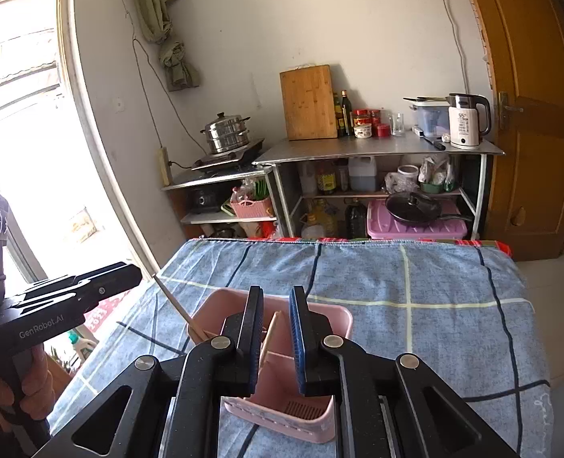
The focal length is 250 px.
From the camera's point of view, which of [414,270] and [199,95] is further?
[199,95]

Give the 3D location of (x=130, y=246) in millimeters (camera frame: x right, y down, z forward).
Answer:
(-936, 106, 1319)

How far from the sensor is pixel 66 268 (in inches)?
92.98

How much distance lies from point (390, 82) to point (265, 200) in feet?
3.26

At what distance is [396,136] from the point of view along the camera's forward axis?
1146mm

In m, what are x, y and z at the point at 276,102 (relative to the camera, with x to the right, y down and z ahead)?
(-0.031, -0.793, 1.411)

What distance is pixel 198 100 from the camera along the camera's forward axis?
152.4 cm

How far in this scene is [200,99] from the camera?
151.5 cm

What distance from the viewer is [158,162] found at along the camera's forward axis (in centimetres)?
134.7

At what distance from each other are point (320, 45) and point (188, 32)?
0.93m

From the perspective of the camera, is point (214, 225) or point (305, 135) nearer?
point (305, 135)

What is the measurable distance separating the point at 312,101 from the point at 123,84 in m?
1.12

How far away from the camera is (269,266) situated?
1.612ft

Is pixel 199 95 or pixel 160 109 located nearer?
pixel 160 109

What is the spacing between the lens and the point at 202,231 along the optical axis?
171.5 cm

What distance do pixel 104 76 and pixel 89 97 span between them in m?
0.16

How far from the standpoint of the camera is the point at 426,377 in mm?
57

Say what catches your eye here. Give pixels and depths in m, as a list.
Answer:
- checked cloth (416, 284): 0.361 m
